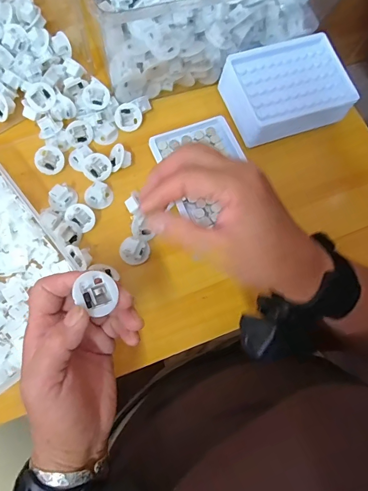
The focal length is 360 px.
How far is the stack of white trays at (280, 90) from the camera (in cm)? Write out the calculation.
Opposite edges: (226, 106), (345, 70)
True span ≈ 15.0 cm
Apparent span = sqrt((345 - 226)^2 + (106 - 70)^2) = 124 px
Distance = focal length * true span / apparent span = 360 * 15.0 / 124 = 43.5 cm
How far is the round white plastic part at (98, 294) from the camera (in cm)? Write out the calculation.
Opposite edges: (95, 270), (95, 318)
True span ≈ 3.5 cm
Apparent span = 318 - 270 = 48 px
Distance = focal length * true span / apparent span = 360 * 3.5 / 48 = 26.2 cm
